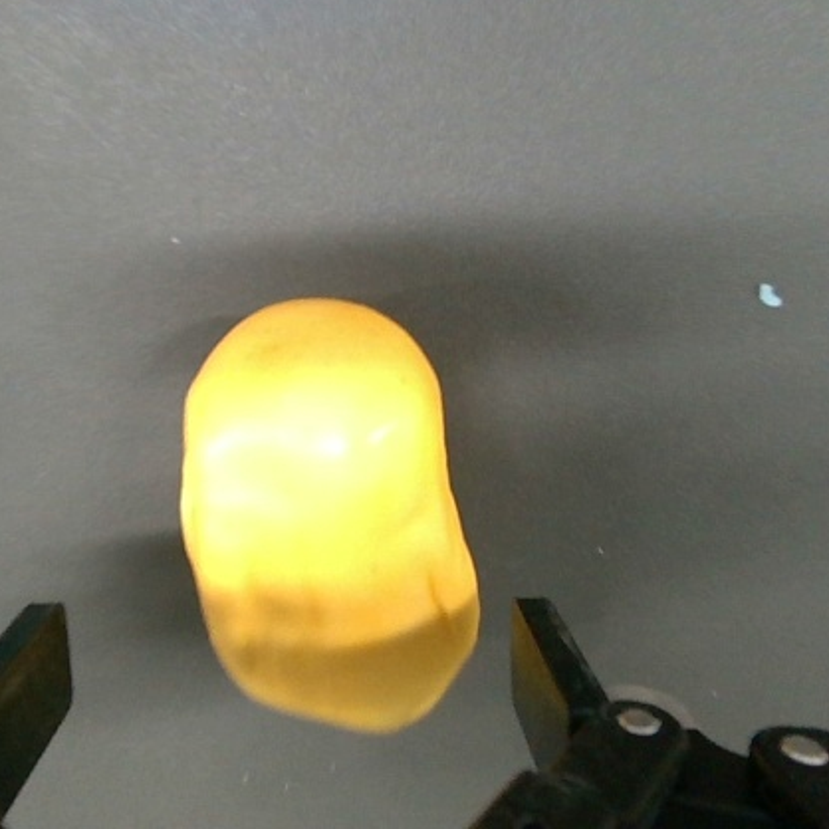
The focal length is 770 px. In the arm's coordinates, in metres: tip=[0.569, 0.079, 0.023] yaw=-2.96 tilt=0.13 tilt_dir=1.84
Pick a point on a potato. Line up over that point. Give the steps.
Potato: pixel (326, 512)
Where the gripper would land: (293, 652)
Gap right in the image: about 0.007 m
Gap up in the image: about 0.040 m
Image right, in the arm's axes = (cos(yaw), sin(yaw)) = (cos(-2.96), sin(-2.96)) = (-0.984, -0.181)
Image up, in the arm's axes = (-sin(yaw), cos(yaw)) = (0.181, -0.984)
Move = gap right * image right + gap up * image up = 0.007 * (-0.984, -0.181) + 0.040 * (0.181, -0.984) = (0.000, -0.041) m
Goal = tip + move = (0.569, 0.079) + (0.000, -0.041) = (0.569, 0.038) m
Distance to move = sqrt(0.000^2 + (-0.041)^2) = 0.041 m
Lined up to begin with (within 0.02 m)? 0.041 >= 0.02, so no
